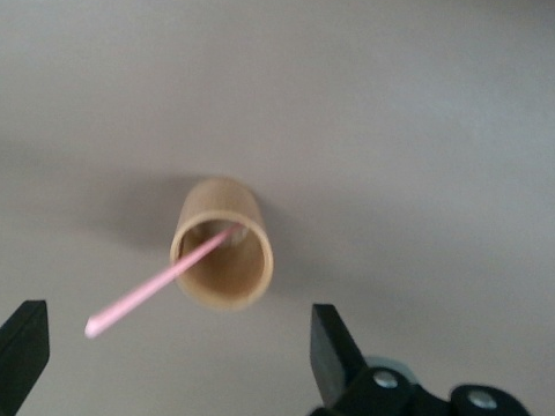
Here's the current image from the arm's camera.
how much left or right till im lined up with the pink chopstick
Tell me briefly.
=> About 2.4 inches to the left.
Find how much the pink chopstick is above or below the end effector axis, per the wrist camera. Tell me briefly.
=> It's 2.6 inches down.
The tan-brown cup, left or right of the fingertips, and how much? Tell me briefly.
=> 1.2 inches to the right or so.
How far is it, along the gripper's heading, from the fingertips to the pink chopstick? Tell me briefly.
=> Still 4.6 inches.
